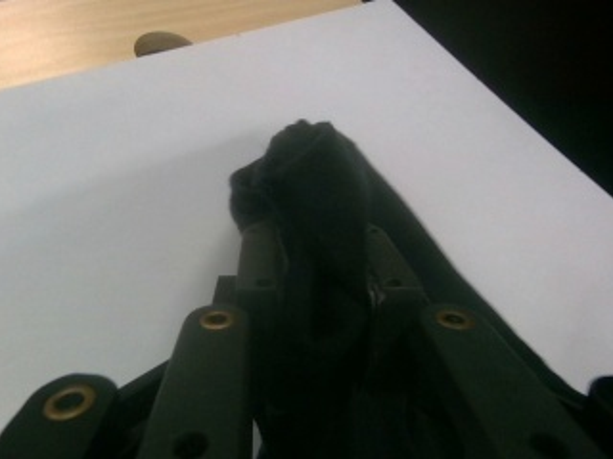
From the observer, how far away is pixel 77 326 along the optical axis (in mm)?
172

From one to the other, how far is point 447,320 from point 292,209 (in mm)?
39

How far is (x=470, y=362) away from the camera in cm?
6.3

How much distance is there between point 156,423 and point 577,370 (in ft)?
0.962

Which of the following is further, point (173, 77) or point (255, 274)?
point (173, 77)

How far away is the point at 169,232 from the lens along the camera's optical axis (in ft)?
0.694

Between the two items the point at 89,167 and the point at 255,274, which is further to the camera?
the point at 89,167

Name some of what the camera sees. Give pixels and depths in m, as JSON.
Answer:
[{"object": "fabric", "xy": [322, 211], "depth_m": 0.093}]

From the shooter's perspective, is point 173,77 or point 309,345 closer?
point 309,345

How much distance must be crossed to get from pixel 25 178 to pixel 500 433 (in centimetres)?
22.4

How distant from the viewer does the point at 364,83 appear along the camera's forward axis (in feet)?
1.130

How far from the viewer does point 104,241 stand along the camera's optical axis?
0.195 metres

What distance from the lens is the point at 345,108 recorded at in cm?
31.8

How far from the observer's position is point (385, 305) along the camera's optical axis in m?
0.080

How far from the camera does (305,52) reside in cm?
33.6

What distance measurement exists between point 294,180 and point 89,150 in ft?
0.569

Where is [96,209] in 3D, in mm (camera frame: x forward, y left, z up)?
(202, 107, 10)

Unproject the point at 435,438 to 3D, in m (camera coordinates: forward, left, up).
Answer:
(0.067, -0.020, -0.033)
